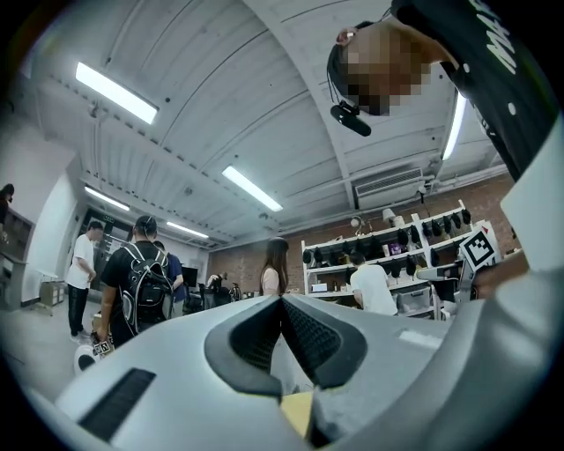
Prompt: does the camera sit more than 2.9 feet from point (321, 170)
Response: yes

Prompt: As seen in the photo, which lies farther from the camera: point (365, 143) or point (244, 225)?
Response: point (244, 225)

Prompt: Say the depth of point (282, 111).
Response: 4.2 feet

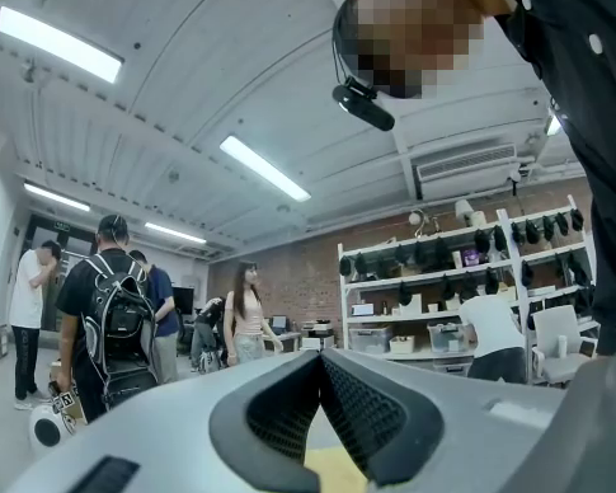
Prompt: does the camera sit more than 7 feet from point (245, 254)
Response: yes

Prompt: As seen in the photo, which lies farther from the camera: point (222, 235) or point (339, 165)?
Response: point (222, 235)

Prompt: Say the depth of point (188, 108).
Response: 5.0 feet

